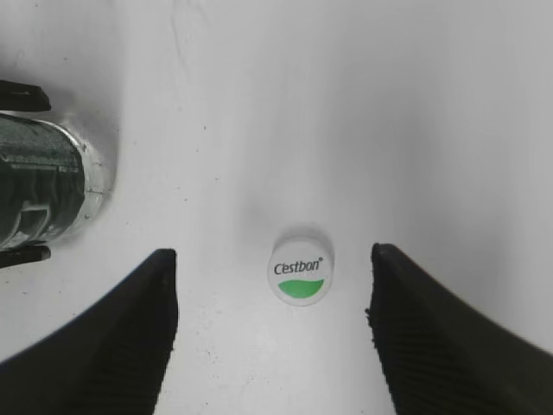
How far forward must the end effector still travel before its fingertips come level with the cap seen at [300, 279]? Roughly is fine.
Answer:
6 cm.
